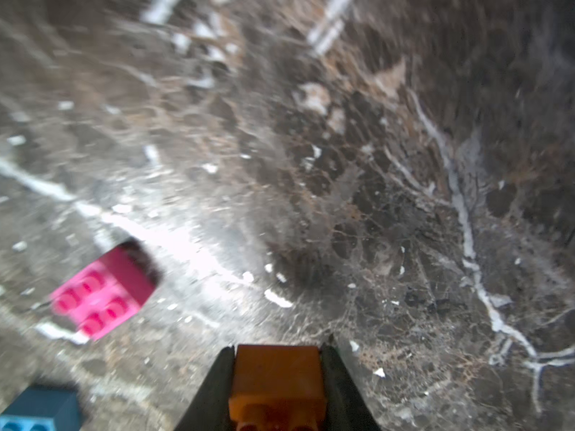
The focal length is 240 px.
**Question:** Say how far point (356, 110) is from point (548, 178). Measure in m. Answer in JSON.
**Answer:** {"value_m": 0.108}

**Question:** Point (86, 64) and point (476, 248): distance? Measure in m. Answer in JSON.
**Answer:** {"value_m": 0.217}

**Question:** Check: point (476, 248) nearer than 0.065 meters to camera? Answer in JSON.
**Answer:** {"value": false}

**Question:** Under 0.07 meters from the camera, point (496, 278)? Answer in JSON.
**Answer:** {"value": false}

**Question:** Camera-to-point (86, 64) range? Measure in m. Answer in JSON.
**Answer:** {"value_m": 0.106}

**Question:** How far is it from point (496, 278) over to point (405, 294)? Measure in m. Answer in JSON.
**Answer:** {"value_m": 0.054}

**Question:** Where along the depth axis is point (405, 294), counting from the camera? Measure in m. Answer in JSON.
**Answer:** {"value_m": 0.148}

